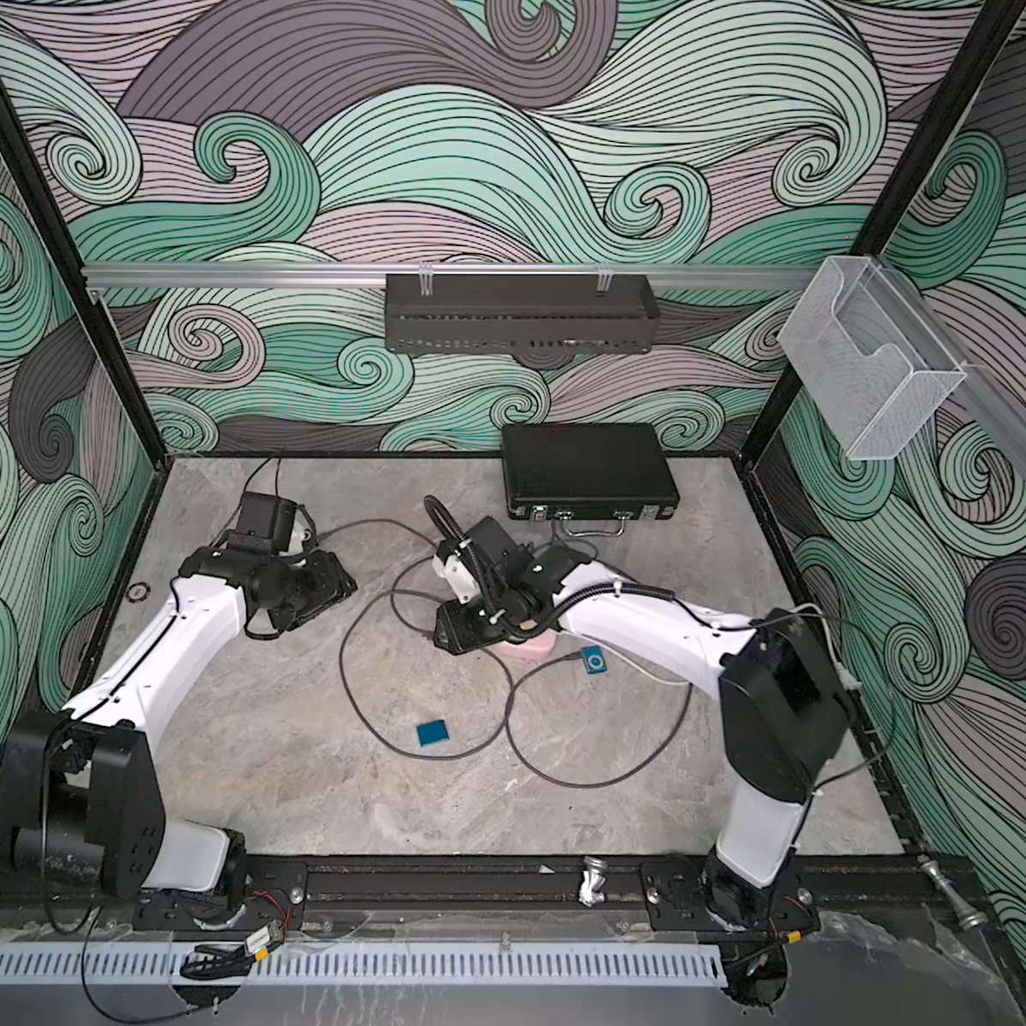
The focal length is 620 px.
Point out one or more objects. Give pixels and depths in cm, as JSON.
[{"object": "black base rail", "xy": [654, 893], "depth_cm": 74.0}]
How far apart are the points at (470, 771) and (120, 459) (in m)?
0.824
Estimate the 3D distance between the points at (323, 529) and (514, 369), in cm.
45.4
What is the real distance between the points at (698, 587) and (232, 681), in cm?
76.7
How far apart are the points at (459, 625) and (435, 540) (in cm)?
33.9
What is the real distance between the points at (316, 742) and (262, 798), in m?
0.098
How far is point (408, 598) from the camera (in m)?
1.023
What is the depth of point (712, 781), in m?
0.841
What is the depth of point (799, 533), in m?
1.128
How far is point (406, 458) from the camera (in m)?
1.234
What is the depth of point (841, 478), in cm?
101.6
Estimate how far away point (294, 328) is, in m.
1.064
